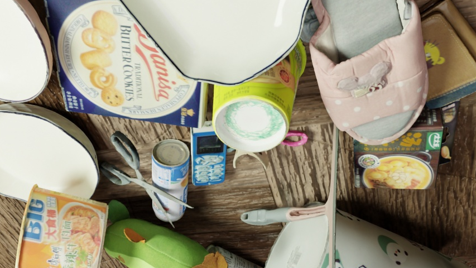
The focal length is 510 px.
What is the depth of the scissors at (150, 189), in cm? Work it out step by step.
Opposite edges: (115, 131), (192, 208)
Physical span parallel to the image plane ≈ 15.6 cm
Span in the image = √((192 - 115)² + (208 - 131)²) = 109 px
Distance = focal length · physical span / span in the image = 510 · 15.6 / 109 = 73.0 cm
